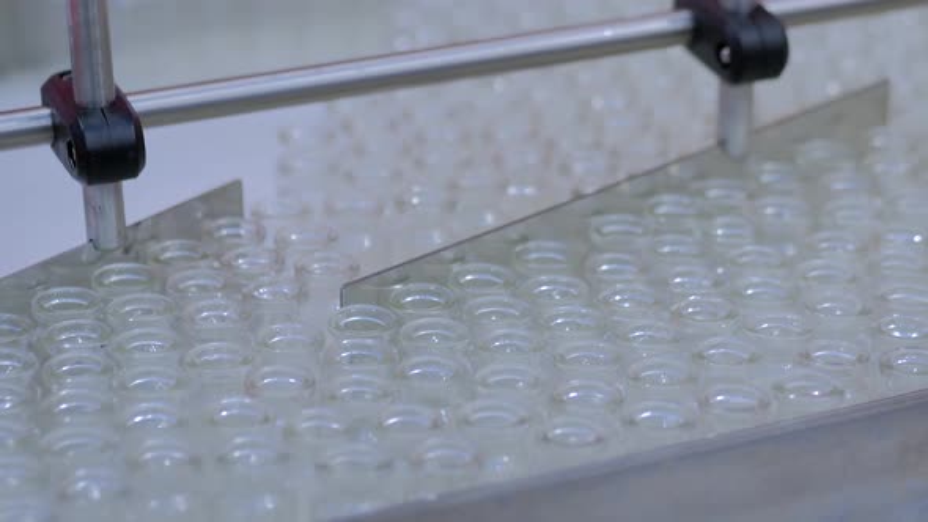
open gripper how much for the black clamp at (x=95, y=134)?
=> 1.1 inches
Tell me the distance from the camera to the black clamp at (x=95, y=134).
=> 25.6 inches
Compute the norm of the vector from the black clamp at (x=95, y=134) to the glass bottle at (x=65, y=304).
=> 2.4 inches
